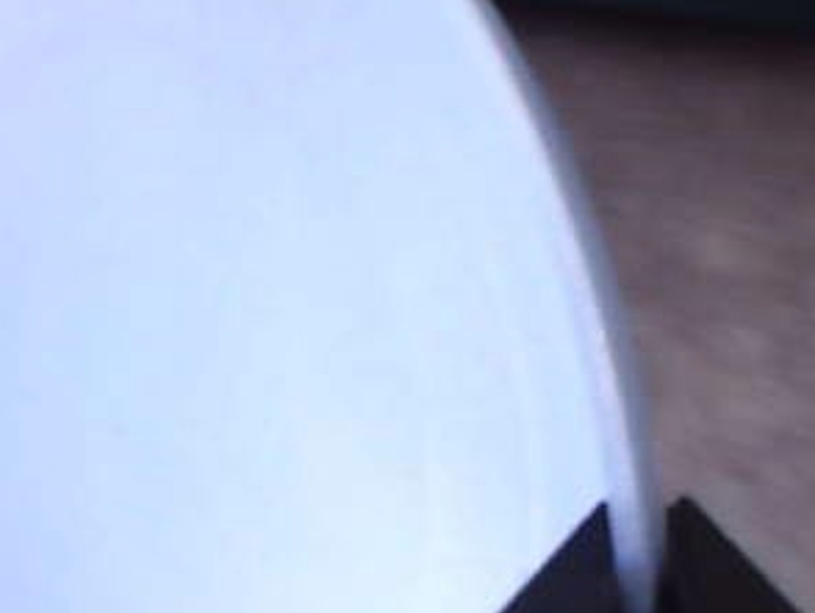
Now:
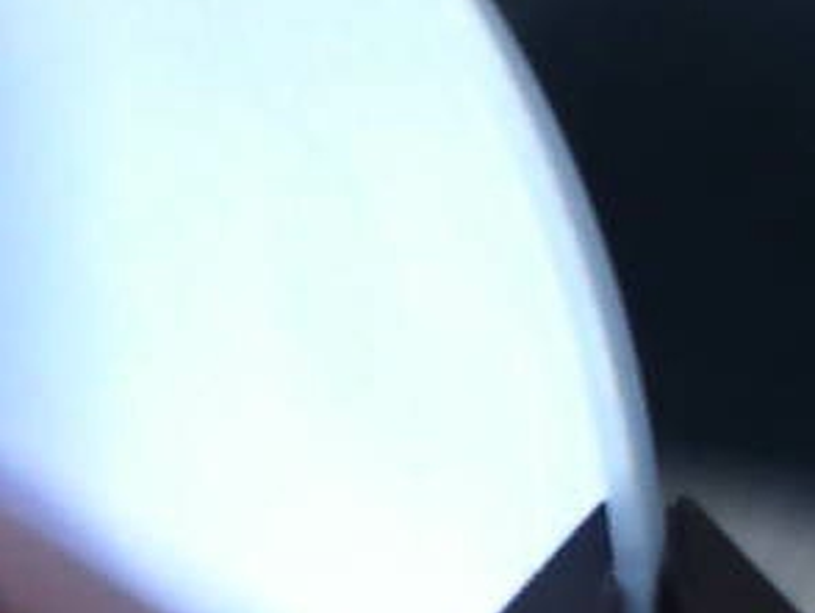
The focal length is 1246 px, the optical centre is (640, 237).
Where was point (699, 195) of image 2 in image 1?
out of view
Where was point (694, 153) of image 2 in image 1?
out of view
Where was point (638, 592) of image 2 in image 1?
on the gripper
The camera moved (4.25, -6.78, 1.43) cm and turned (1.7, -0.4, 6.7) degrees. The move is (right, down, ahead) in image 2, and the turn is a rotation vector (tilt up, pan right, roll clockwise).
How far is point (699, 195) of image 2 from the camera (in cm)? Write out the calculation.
In image 1: out of view, so can't triangulate
Estimated depth ≈ 19.7 cm
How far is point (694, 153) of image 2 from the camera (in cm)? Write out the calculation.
In image 1: out of view, so can't triangulate
Estimated depth ≈ 19.8 cm
